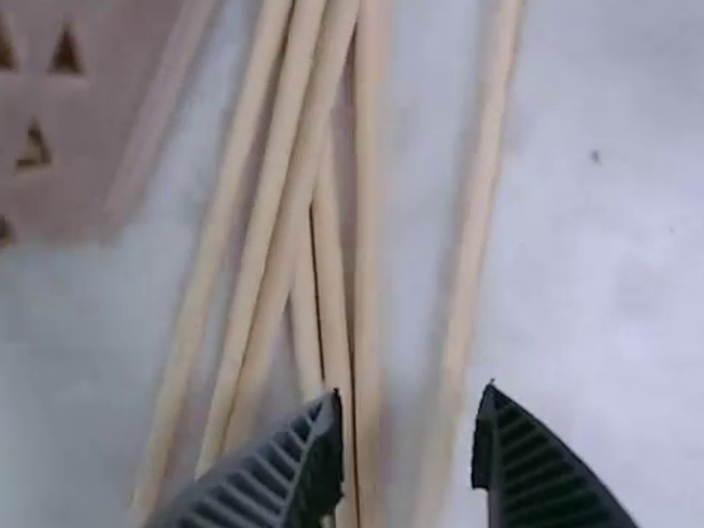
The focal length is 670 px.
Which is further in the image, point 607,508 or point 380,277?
point 380,277

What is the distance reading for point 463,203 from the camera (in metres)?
0.131

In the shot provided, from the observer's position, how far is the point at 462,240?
0.435 feet

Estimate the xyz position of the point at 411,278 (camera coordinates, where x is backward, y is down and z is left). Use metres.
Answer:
(-0.136, 0.003, -0.012)

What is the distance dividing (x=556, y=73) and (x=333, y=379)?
0.075 meters

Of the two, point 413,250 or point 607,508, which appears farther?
point 413,250

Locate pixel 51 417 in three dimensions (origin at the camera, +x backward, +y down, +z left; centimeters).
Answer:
(-15.4, 3.5, 6.8)

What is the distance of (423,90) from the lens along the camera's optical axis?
128 mm

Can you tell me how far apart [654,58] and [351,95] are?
56mm

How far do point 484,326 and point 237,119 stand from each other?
0.211 ft

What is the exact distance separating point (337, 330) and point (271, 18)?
0.203ft

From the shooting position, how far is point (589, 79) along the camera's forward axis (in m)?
0.124

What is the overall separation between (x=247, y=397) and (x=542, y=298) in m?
0.066

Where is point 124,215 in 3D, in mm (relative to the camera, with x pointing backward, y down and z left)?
(-141, -10, 47)

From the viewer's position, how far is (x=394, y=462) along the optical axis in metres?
0.145

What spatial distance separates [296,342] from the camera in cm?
14.2

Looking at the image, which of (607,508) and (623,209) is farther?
(623,209)

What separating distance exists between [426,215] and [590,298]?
0.121 feet

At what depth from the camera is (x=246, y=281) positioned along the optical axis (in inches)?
5.49

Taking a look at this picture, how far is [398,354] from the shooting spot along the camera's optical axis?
140mm

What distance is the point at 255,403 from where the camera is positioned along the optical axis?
146 millimetres
